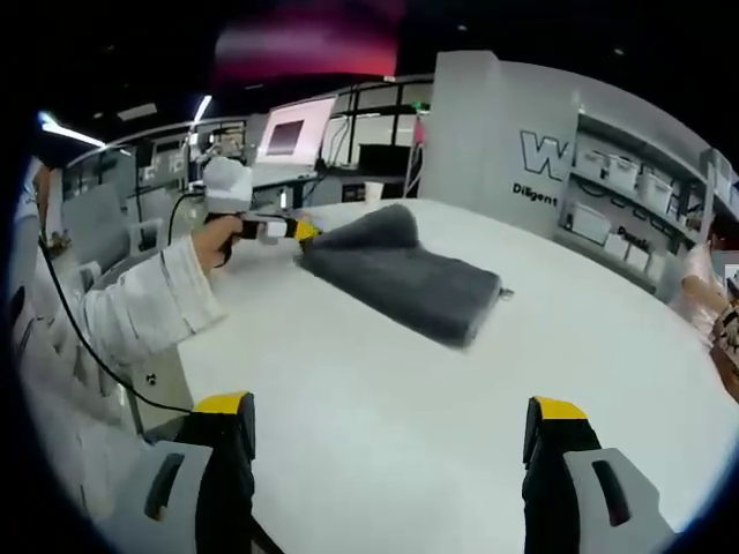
distance from camera to the surface at (514, 188)?
1) 2258.6cm
2) 1037.1cm
3) 476.2cm
4) 218.6cm
4)
Can you tell how far the surface at (478, 453) is from the camera?
1) 8.3cm
2) 4.6cm
3) 15.2cm
3)
Can you measure the surface at (277, 277) to the surface at (425, 480)?
1) 34.2cm
2) 17.6cm
1)
So how far is the surface at (478, 453) from the surface at (458, 234)?
1) 129.7cm
2) 63.6cm
2)
Which is the closer of the two, the surface at (458, 234) or the surface at (284, 231)?
1) the surface at (458, 234)
2) the surface at (284, 231)
2)
distance from camera to the surface at (210, 134)?
1) 366.0cm
2) 559.6cm
1)
Give me the depth of the surface at (425, 480).
1) 6.1cm
2) 13.3cm
2)
